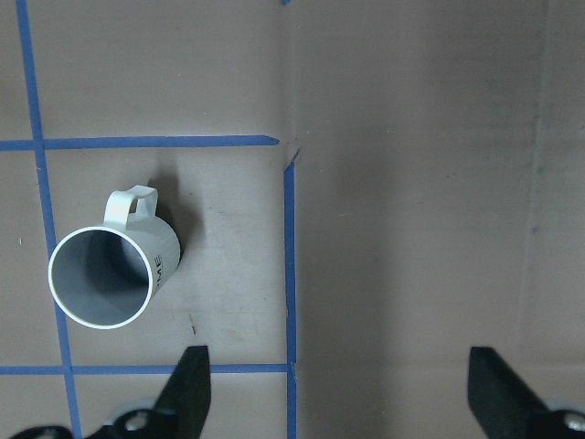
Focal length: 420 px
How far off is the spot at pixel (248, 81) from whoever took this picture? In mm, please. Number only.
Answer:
398
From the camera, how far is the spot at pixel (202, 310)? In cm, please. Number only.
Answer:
44.0
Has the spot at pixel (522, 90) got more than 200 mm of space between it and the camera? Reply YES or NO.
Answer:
YES
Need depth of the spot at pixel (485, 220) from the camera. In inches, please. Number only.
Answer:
16.7
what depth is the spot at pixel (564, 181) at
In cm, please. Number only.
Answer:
41.7
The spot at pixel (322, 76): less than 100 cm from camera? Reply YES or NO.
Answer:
YES
